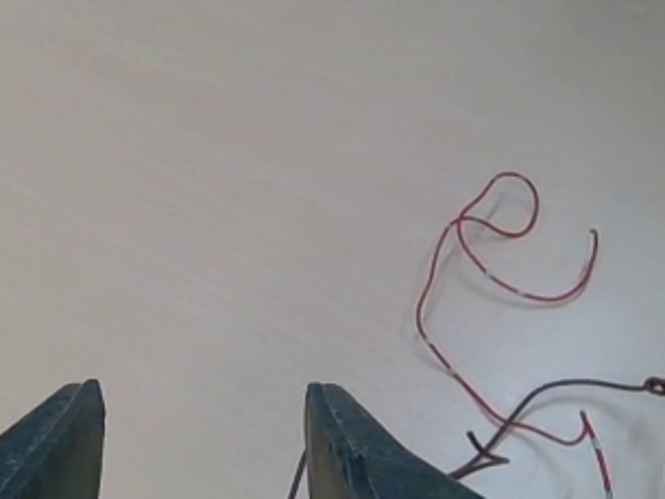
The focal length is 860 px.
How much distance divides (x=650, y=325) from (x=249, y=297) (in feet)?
0.517

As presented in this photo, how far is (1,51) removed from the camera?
18.55 inches

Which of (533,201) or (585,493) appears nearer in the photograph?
(585,493)

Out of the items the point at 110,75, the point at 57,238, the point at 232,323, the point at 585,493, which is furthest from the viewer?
the point at 110,75

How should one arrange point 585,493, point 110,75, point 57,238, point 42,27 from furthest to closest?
point 42,27 → point 110,75 → point 57,238 → point 585,493

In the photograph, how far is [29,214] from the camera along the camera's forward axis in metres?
0.405

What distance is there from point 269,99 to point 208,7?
3.13 inches

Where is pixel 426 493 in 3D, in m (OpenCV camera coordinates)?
(0.010, 0.027, 0.093)

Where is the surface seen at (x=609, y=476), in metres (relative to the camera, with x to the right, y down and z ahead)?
(0.096, 0.080, 0.306)

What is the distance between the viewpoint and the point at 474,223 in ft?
1.210

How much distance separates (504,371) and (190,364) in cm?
12.5

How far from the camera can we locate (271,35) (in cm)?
44.5

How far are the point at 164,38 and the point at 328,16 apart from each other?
0.287ft

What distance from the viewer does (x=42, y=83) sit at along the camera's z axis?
0.451 meters

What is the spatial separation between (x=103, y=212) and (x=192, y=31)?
118 mm

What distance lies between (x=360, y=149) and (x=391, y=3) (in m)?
0.093

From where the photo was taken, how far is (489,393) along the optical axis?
0.327 metres

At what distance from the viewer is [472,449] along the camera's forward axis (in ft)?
1.039

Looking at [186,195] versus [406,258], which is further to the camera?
[186,195]

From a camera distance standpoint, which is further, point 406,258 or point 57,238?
point 57,238

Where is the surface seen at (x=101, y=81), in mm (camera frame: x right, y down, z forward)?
(-122, -88, 445)

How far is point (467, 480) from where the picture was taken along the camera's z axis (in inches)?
12.24

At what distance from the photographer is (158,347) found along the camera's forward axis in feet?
1.167
